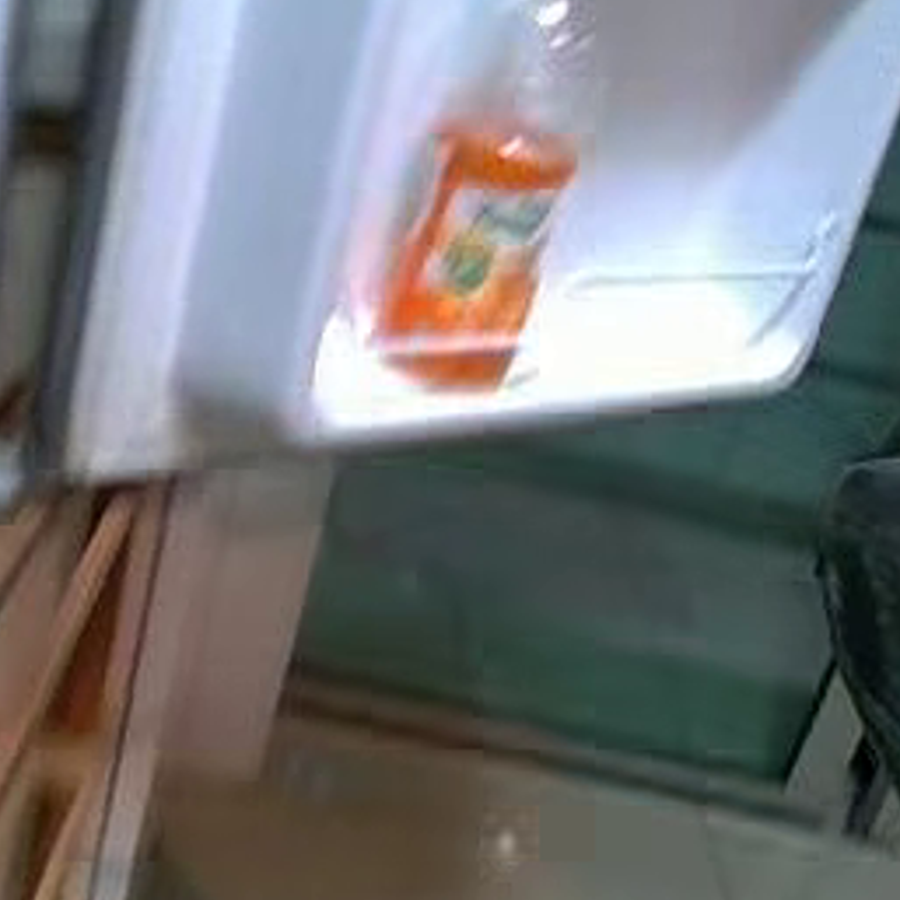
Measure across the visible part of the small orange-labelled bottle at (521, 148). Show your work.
Physical size ≈ 5.3 cm
Edges: (438, 122), (575, 166)
Apparent size = √((575 − 438)² + (166 − 122)²) = 144 px
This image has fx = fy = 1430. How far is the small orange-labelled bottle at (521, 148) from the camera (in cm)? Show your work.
Depth = focal length × physical size / apparent size = 1430 × 5.3 / 144 = 52.6 cm
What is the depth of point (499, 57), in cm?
51.6
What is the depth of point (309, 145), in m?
0.46
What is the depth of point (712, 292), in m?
0.66
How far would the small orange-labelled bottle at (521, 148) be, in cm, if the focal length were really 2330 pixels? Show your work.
Depth = focal length × physical size / apparent size = 2330 × 5.3 / 144 = 85.8 cm
